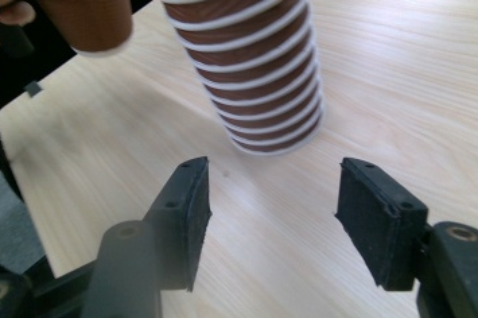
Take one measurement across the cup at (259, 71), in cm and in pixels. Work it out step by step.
Actual size ~ 8.0 cm
Endpoints: (201, 80), (317, 63)
Apparent size = sqrt((317 - 201)**2 + (80 - 63)**2) = 117 px
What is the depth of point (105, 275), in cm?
5.4
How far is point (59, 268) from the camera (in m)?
0.236
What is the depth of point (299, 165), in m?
0.226
